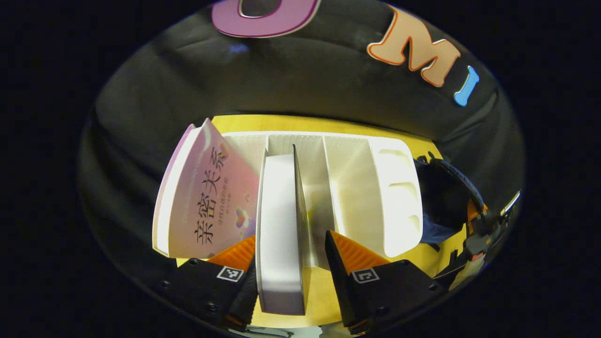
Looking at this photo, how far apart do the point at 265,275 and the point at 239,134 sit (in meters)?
0.203

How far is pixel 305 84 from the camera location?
1.115 ft

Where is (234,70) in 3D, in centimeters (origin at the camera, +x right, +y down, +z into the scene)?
(-17.1, -29.4, 26.7)

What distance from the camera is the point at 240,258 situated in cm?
8.4

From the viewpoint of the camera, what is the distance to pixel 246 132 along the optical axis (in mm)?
208

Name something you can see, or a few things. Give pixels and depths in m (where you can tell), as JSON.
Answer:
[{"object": "white bookshelf", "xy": [399, 196], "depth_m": 0.215}, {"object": "white-edged book", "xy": [280, 234]}]

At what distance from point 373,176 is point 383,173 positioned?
2.0 centimetres

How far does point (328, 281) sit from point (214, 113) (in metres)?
0.705

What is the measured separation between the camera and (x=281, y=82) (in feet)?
1.088

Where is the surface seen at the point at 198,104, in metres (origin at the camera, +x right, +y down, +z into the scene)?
(-0.337, -0.251, 0.359)

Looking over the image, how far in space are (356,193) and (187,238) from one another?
290mm

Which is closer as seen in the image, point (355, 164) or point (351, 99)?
point (355, 164)

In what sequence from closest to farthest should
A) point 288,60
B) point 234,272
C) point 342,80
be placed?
1. point 234,272
2. point 288,60
3. point 342,80

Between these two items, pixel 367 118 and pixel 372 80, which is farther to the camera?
pixel 367 118

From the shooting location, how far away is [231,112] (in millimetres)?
463

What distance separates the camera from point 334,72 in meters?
0.291

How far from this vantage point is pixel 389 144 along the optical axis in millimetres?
246

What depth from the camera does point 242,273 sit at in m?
0.063
